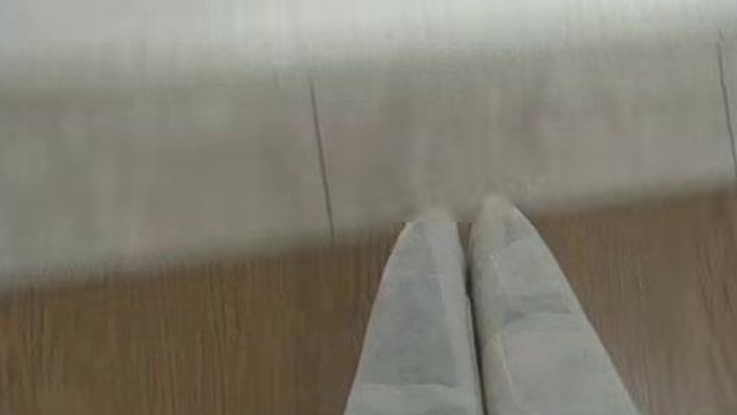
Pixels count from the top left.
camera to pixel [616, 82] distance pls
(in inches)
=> 44.0 inches
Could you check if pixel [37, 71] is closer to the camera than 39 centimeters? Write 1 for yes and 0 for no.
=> 1
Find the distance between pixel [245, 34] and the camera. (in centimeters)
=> 31.0 centimeters
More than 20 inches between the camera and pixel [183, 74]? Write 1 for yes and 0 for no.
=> 0
